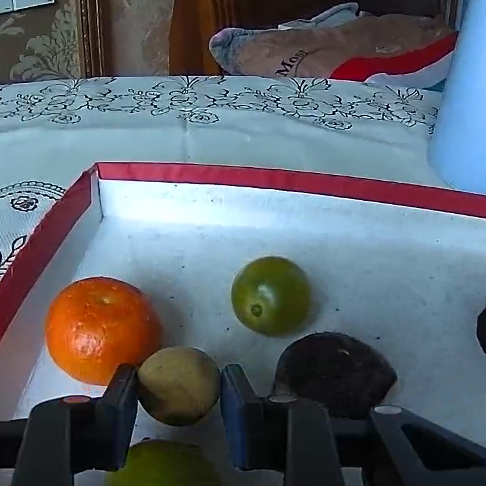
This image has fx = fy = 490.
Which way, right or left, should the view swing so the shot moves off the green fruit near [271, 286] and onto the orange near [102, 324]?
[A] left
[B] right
[A]
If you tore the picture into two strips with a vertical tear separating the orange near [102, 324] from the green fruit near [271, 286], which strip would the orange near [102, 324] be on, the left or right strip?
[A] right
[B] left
[B]
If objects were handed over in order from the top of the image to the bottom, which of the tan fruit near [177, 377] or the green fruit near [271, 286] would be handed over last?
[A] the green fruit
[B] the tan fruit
[B]
